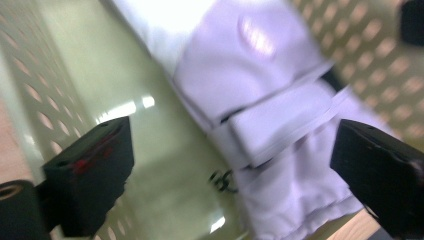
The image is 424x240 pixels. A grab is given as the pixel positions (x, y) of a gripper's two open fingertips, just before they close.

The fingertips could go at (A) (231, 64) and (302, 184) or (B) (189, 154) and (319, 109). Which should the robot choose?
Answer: A

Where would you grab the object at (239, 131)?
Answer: [[248, 83], [290, 166]]

